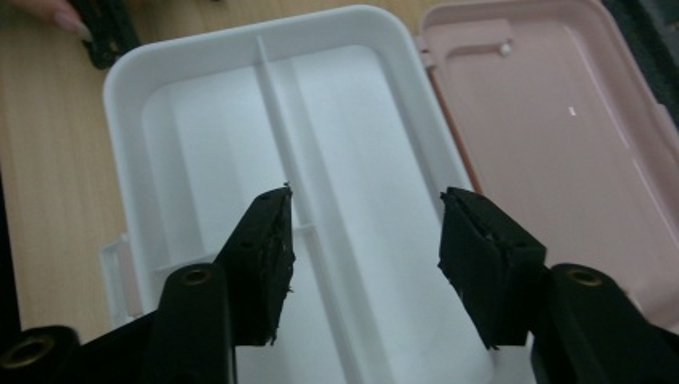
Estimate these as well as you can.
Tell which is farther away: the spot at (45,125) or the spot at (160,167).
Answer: I think the spot at (45,125).
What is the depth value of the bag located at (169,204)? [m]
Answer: I'd need a view that shows the bag, and this one doesn't.
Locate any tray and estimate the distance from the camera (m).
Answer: (128,72), 0.18 m
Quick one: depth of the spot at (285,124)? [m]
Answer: Depth: 0.20 m.
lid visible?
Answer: yes
